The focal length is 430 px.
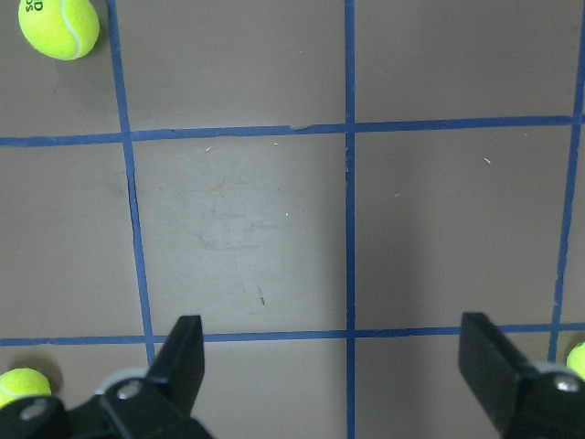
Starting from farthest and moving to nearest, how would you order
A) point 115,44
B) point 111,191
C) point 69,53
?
point 111,191 → point 115,44 → point 69,53

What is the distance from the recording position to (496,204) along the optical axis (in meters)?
0.47

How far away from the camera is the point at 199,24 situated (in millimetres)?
432

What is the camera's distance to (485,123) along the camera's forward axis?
45.2cm

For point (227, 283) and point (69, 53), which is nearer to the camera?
point (69, 53)

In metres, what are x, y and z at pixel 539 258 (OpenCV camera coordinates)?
(0.272, 0.046, 0.483)

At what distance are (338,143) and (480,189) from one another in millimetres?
163

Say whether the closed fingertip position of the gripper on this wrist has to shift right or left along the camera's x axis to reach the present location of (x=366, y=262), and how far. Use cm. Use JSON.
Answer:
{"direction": "right", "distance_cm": 6.5}

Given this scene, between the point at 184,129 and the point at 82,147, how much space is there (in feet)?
0.37

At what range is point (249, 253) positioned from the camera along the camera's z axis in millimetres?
484

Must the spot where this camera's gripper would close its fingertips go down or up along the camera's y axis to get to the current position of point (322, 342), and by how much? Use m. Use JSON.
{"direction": "down", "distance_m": 0.109}

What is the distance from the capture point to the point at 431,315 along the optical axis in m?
0.50

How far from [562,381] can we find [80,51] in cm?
45.1

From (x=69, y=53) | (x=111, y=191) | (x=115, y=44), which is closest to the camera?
(x=69, y=53)

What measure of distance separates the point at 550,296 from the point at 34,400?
0.53 metres

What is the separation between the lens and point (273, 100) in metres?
0.45

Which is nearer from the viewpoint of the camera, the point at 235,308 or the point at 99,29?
the point at 99,29

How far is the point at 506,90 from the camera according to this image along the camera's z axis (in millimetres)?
444

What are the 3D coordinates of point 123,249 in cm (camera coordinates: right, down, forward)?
(-19.9, 3.5, 48.3)

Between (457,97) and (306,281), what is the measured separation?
25.7 cm

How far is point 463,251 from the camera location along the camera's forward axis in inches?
18.97

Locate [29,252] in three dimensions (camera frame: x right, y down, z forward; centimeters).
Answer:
(-30.7, 4.0, 48.5)

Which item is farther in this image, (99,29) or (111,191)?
(111,191)

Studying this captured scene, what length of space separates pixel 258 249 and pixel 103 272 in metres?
0.18

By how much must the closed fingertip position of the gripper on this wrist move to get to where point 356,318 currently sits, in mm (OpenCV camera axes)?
(54, 79, 341)

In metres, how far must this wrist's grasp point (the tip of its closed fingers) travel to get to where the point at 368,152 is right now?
0.33

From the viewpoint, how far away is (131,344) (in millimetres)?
509
